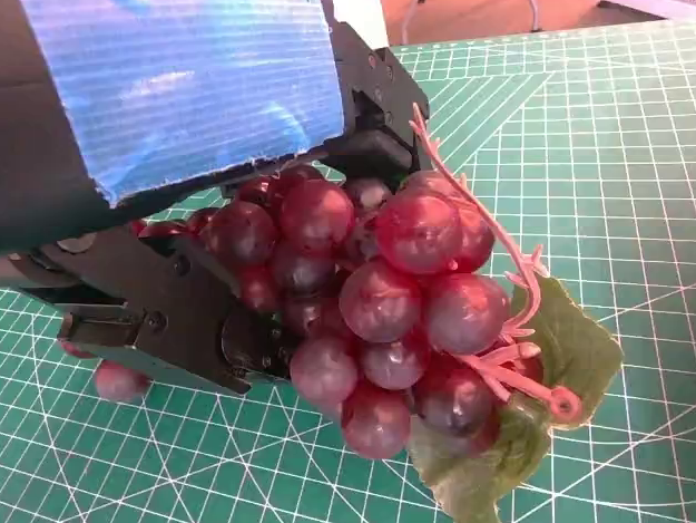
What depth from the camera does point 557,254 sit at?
148mm

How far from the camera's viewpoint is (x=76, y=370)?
0.529ft

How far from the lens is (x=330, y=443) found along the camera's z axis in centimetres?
12.5

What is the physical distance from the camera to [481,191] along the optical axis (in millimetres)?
173

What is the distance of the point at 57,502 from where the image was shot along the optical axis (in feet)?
0.43

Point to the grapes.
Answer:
(380, 308)

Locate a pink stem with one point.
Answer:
(528, 282)

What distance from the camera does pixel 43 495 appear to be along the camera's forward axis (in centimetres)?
13.4

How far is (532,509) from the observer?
0.345ft

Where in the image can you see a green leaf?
(547,364)
